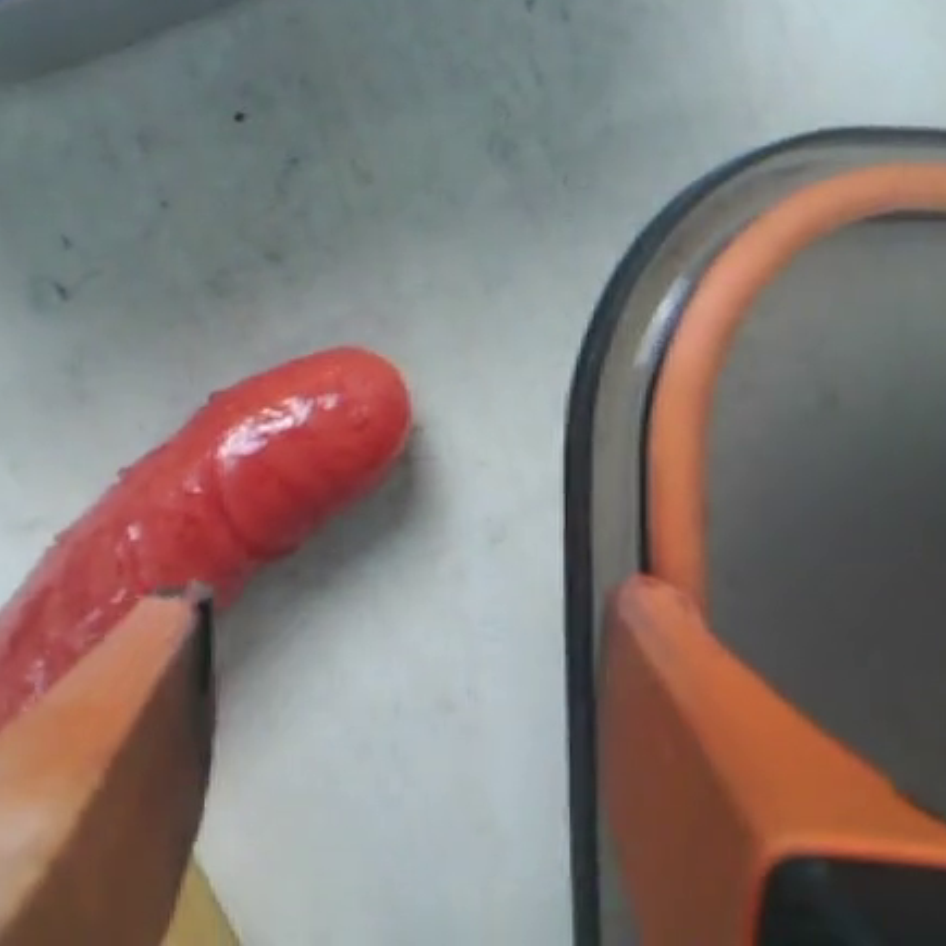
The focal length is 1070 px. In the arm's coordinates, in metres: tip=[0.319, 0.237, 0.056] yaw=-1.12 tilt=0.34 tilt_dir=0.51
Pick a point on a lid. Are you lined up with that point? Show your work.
Lid: pixel (875, 514)
Where the gripper would land: (412, 551)
Offset right in the picture ≈ 0.080 m
Offset up in the picture ≈ 0.009 m
Picture right, in the arm's axes = (cos(yaw), sin(yaw)) = (cos(-1.12), sin(-1.12)) = (0.436, -0.900)
Picture up, in the arm's axes = (-sin(yaw), cos(yaw)) = (0.900, 0.436)
Move = offset right · picture right + offset up · picture up = 0.080 · (0.436, -0.900) + 0.009 · (0.900, 0.436) = (0.043, -0.068) m
Goal = tip + move = (0.319, 0.237) + (0.043, -0.068) = (0.362, 0.169) m
Distance to move = √(0.043² + (-0.068)²) = 0.080 m
Lined up (within 0.02 m)? 0.080 ≥ 0.02, so no
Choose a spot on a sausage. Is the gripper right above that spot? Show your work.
Sausage: pixel (190, 533)
Where the gripper would land: (412, 551)
Offset right in the picture ≈ -0.035 m
Offset up in the picture ≈ 0.007 m
Picture right, in the arm's axes = (cos(yaw), sin(yaw)) = (cos(-1.12), sin(-1.12)) = (0.436, -0.900)
Picture up, in the arm's axes = (-sin(yaw), cos(yaw)) = (0.900, 0.436)
Move = offset right · picture right + offset up · picture up = -0.035 · (0.436, -0.900) + 0.007 · (0.900, 0.436) = (-0.009, 0.035) m
Goal = tip + move = (0.319, 0.237) + (-0.009, 0.035) = (0.310, 0.272) m
Distance to move = √((-0.009)² + 0.035²) = 0.036 m
Lined up (within 0.02 m)? 0.036 ≥ 0.02, so no
